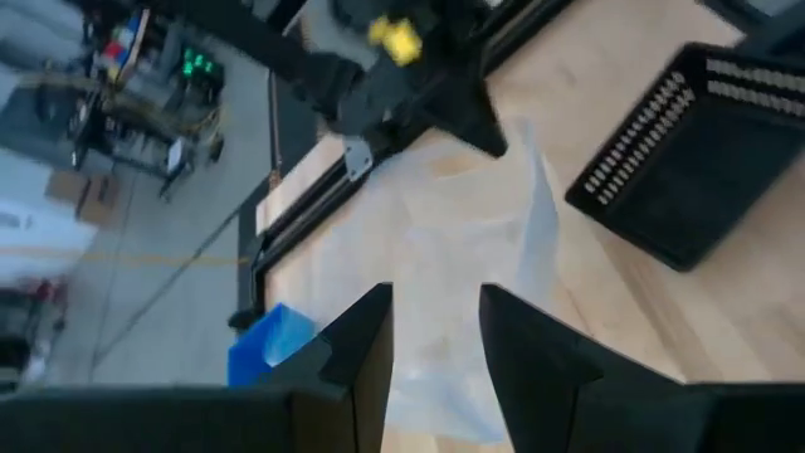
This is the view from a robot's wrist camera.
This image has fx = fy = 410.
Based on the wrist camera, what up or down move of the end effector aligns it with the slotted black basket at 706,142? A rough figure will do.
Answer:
1 cm up
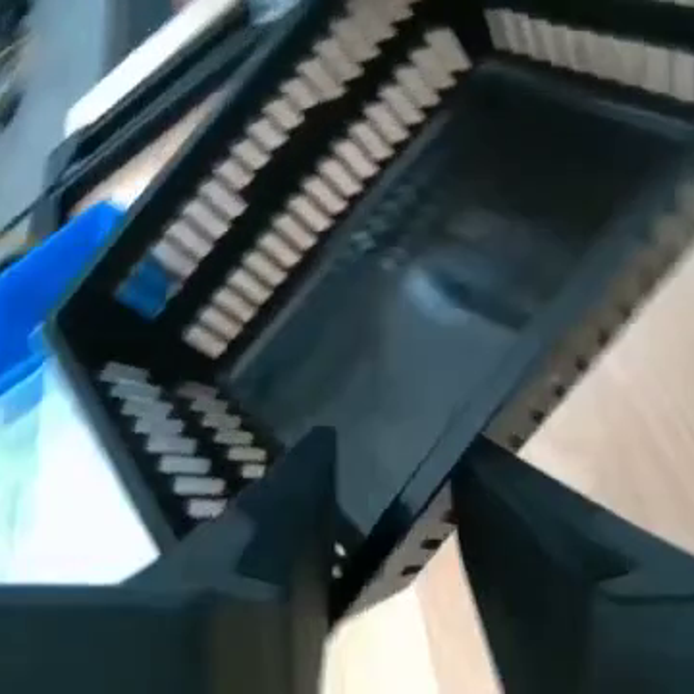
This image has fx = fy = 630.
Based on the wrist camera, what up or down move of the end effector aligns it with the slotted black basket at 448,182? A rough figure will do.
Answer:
4 cm up
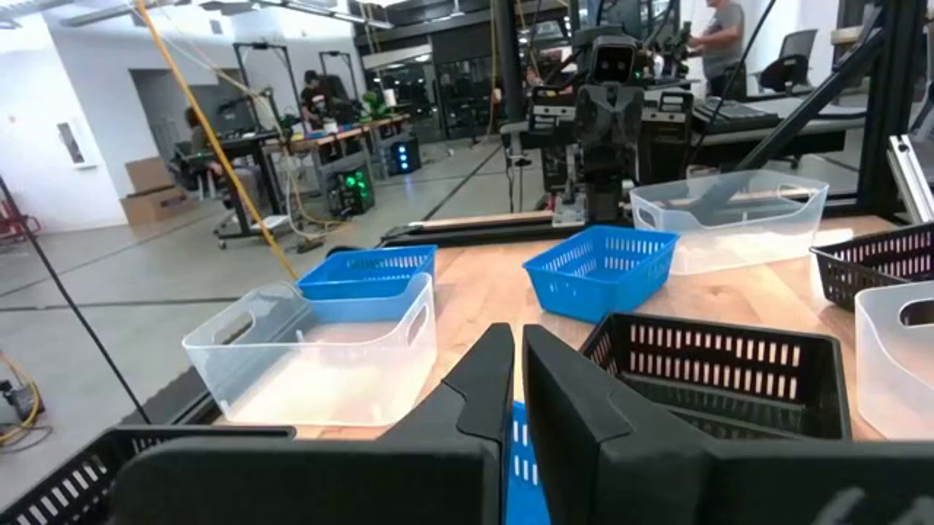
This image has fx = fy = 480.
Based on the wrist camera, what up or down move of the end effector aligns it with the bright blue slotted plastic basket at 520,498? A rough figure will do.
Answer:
17 cm down
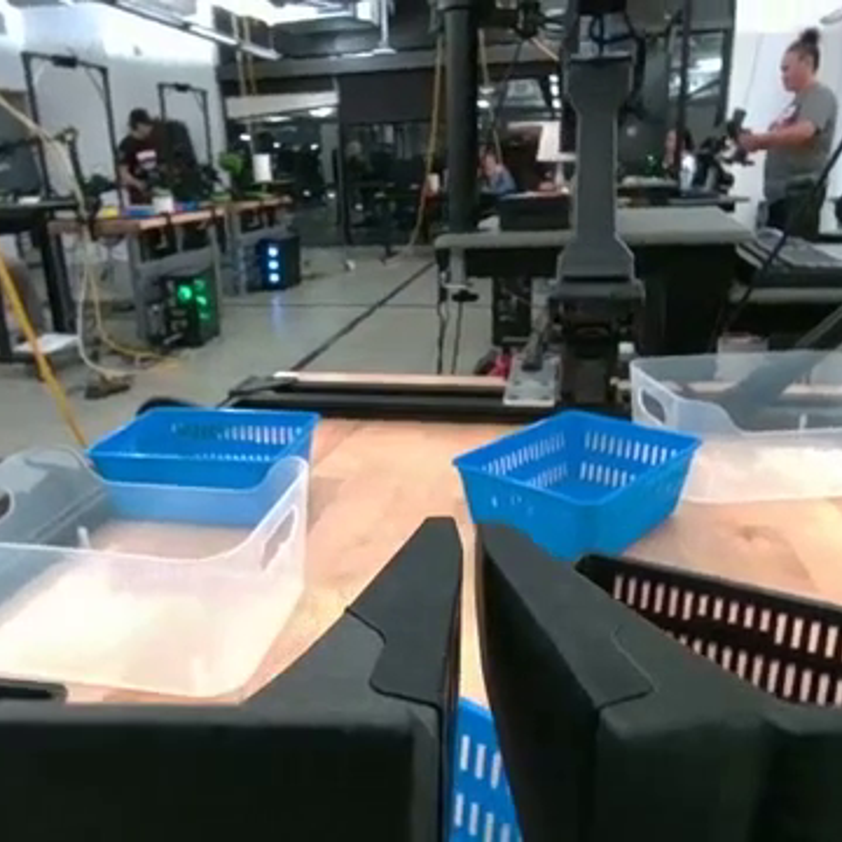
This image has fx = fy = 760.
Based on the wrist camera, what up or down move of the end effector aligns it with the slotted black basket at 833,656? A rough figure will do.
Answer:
15 cm down
